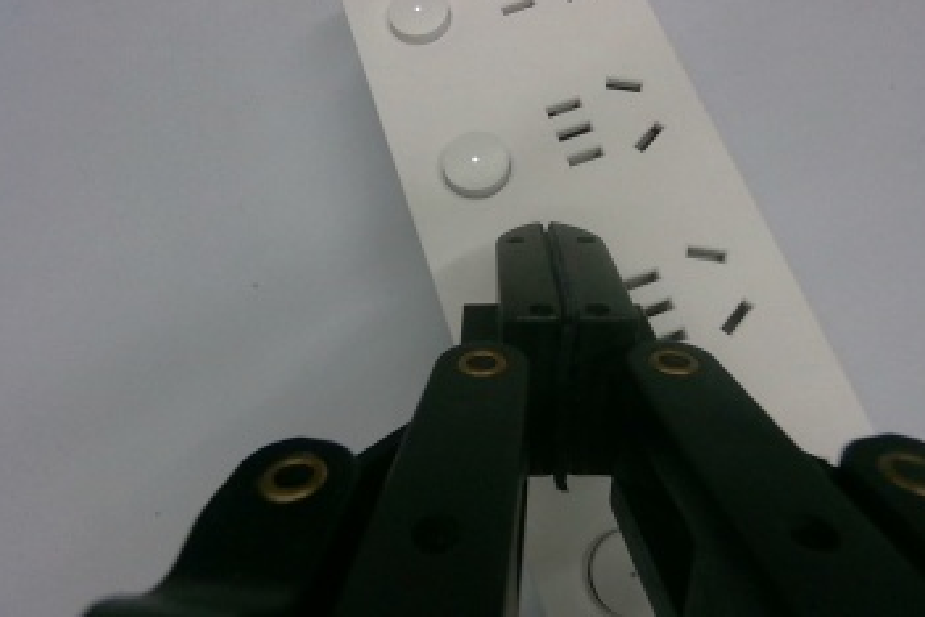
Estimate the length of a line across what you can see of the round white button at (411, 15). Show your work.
Actual span ≈ 1.5 cm
Endpoints: (388, 15), (449, 15)
Span in the image = 449 - 388 = 61 px
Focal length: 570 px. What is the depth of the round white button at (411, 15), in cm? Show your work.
Distance from the camera = focal length × actual span / span in the image = 570 × 1.5 / 61 = 14.0 cm
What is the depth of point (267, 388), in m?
0.144
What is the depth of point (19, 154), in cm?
17.0
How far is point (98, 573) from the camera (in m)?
0.134
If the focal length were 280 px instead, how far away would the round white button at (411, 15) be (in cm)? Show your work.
Distance from the camera = focal length × actual span / span in the image = 280 × 1.5 / 61 = 6.9 cm
